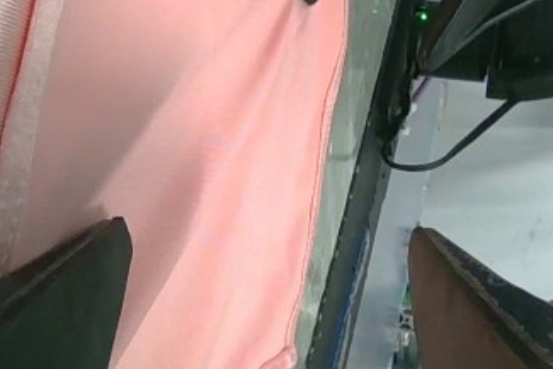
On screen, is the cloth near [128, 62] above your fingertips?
yes
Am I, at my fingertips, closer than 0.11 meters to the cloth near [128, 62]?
yes
